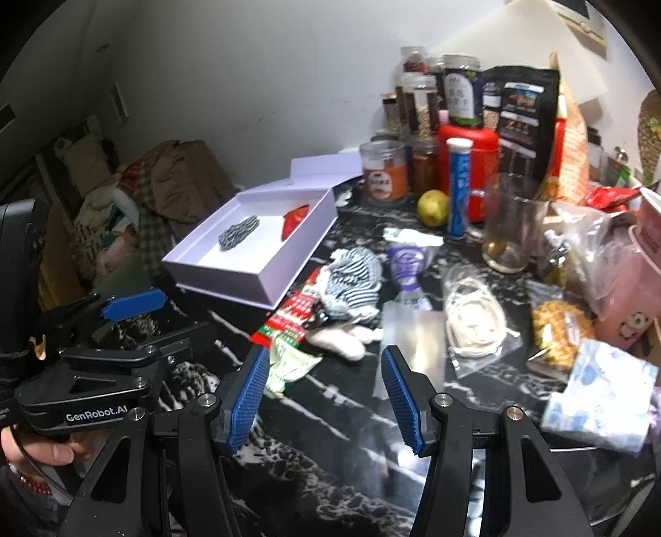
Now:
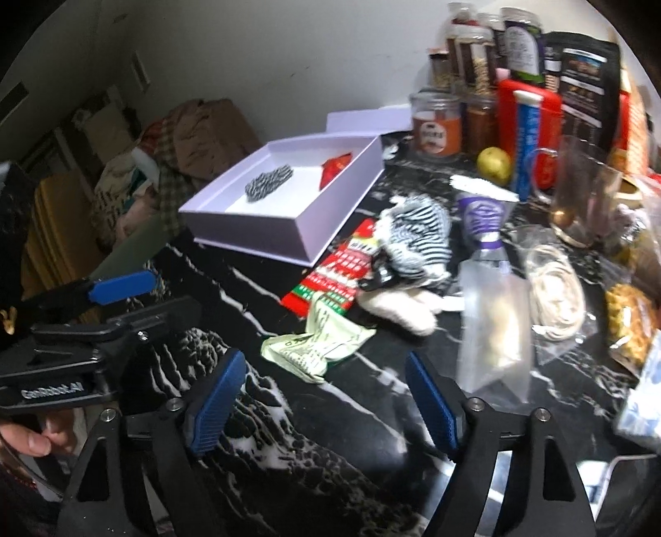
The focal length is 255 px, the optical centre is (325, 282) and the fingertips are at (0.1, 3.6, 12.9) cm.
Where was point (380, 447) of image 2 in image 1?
[328, 444]
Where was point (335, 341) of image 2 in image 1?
[290, 367]
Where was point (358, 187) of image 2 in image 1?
[313, 237]
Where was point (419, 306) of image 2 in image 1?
[352, 338]
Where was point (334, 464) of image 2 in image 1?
[295, 456]
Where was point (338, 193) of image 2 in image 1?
[296, 244]
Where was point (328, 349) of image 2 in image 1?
[285, 373]
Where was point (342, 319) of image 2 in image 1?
[295, 350]
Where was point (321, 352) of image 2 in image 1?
[280, 375]
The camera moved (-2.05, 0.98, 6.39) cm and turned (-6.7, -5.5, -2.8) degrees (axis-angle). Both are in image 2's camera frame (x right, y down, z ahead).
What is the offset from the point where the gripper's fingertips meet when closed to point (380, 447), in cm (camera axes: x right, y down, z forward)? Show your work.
Same point in image 1: (328, 444)
Lens distortion: significant, but it mostly cancels in the depth
Without the rotation = (328, 444) rotated by (6.7, 5.5, 2.8) degrees = (345, 406)
Parallax in y = 406 - 447 = -41 px
Pixels from centre = 406 - 282 = 124 px
Depth = (focal length × move down - pixels from centre × move ahead) / parallax = (255 × 0.98 - 124 × 6.39) / (-41) = (249.9 - 792.36) / (-41) = -542.46 / (-41) = 13.2 cm
Right of the camera ≈ 3.4 cm
Down from the camera ≈ 10.2 cm
From the fingertips = (right, down, depth) - fingertips = (3.4, 10.2, 13.2) - (0.1, 3.6, 12.9) = (3.3, 6.6, 0.3) cm
Between the fingers? no
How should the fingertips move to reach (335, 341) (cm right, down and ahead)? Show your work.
Same point in image 1: (290, 367)
Lens distortion: too large to triangulate
Estimated depth ≈ 18.2 cm
Right of the camera = (x - centre x) × depth / focal length = (335 - 325) × 18.2 / 255 = 0.7 cm
Down from the camera = (y - centre y) × depth / focal length = (341 - 282) × 18.2 / 255 = 4.2 cm
From the fingertips = (right, down, depth) - fingertips = (0.7, 4.2, 18.2) - (0.1, 3.6, 12.9) = (0.6, 0.6, 5.3) cm
Between the fingers? no
